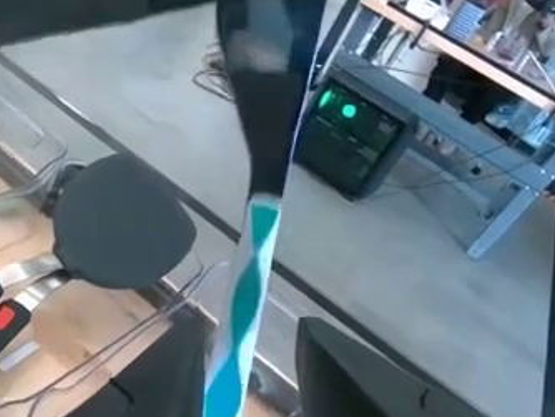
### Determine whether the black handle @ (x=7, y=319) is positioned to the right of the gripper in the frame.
no

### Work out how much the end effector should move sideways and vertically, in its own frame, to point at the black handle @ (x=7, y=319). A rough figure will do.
16 centimetres left, 14 centimetres down

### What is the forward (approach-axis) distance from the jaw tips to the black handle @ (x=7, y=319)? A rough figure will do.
27 centimetres

